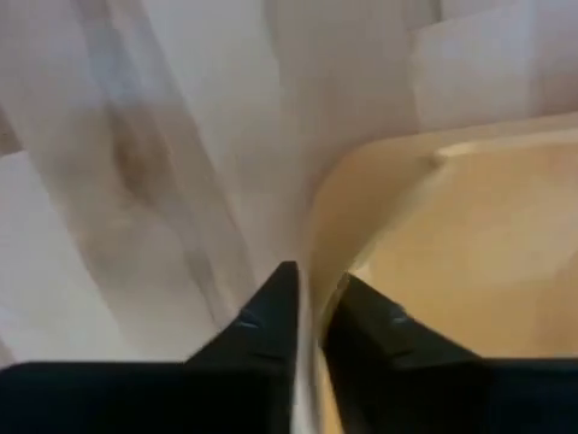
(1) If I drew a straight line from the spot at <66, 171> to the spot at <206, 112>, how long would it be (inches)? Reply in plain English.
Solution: Around 2.1 inches, point to point.
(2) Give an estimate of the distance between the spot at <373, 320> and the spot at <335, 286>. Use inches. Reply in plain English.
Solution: approx 0.7 inches
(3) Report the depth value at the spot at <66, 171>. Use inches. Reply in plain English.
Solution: About 5.2 inches from the camera.
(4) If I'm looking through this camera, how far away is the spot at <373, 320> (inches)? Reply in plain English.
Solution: Its depth is about 2.8 inches.
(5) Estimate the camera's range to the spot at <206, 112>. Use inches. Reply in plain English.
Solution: Approximately 5.1 inches.
